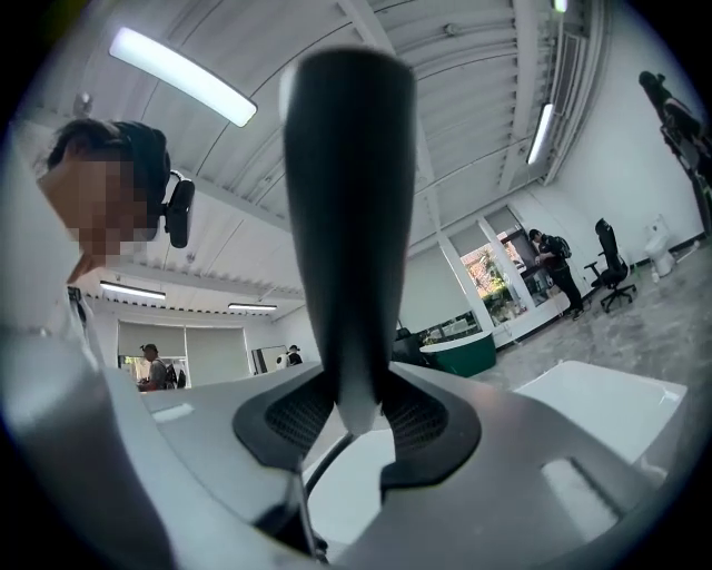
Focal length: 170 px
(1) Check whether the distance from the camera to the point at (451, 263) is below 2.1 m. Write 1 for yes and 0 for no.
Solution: 0
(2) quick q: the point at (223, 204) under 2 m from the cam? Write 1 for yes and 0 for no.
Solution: 1
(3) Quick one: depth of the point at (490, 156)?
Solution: Approximately 1.63 m
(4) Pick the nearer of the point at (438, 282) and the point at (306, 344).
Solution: The point at (438, 282)
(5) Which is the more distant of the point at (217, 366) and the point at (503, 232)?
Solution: The point at (217, 366)
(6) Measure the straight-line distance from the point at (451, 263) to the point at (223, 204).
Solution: Approximately 3.78 m
